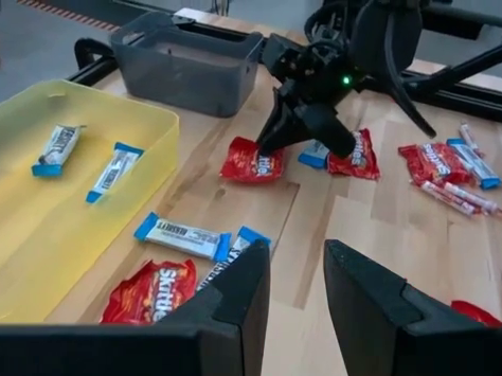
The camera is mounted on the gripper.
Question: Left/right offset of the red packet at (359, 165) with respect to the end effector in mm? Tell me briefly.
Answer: Around 107 mm to the right.

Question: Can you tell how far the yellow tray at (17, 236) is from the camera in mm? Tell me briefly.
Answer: Roughly 331 mm.

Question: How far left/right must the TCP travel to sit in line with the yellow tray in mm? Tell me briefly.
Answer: That's 254 mm to the left.

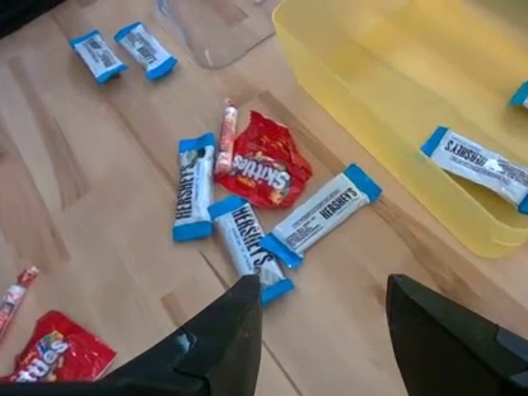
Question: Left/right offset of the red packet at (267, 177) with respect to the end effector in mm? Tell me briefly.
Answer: Around 32 mm to the left.

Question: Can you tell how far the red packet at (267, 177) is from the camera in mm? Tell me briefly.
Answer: Roughly 325 mm.

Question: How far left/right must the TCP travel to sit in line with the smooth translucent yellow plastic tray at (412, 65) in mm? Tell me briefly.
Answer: That's 93 mm to the right.

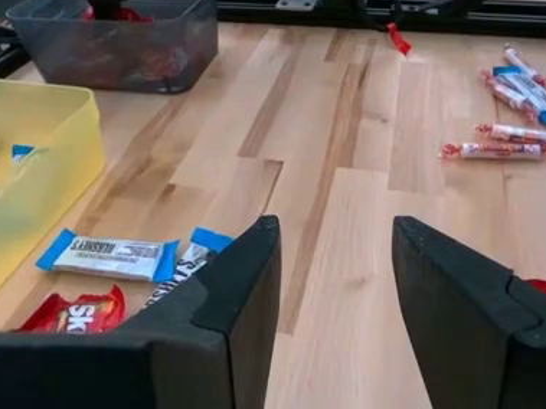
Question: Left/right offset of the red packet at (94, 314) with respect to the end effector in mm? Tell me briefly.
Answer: Around 130 mm to the left.

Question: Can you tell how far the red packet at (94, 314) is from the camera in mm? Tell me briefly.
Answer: Roughly 276 mm.

